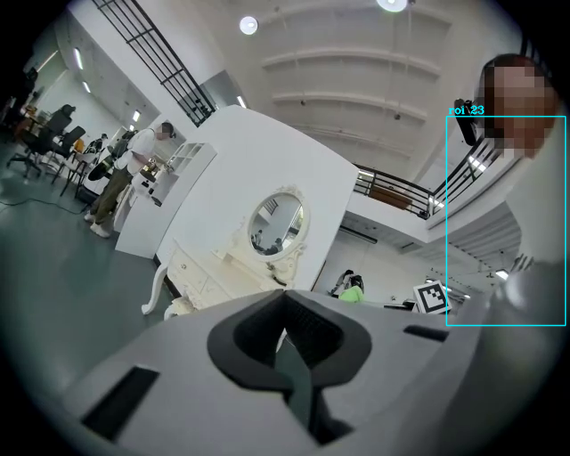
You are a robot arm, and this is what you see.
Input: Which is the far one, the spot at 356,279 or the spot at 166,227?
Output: the spot at 356,279
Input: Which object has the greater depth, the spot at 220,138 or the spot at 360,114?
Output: the spot at 360,114
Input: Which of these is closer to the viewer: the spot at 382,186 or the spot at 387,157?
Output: the spot at 382,186
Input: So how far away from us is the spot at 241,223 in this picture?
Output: about 1.23 metres
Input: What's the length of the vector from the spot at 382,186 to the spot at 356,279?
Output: about 2.16 metres
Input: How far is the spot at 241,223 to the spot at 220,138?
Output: about 1.97 metres
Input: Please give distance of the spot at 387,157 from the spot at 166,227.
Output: about 6.43 metres
